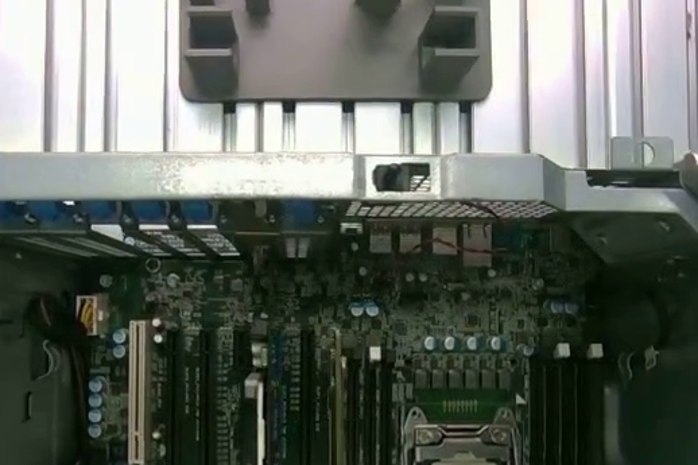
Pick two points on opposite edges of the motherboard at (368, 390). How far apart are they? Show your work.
True size: about 27.4 cm
Opposite edges: (88, 410), (531, 380)
Apparent size = sqrt((531 - 88)^2 + (410 - 380)^2) = 444 px
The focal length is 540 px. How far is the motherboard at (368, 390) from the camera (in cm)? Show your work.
Distance from the camera = focal length * true size / apparent size = 540 * 27.4 / 444 = 33.3 cm
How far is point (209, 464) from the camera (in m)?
0.325
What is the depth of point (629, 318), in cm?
30.9
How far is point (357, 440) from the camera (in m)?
0.329
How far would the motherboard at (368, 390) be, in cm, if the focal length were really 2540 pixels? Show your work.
Distance from the camera = focal length * true size / apparent size = 2540 * 27.4 / 444 = 156.7 cm
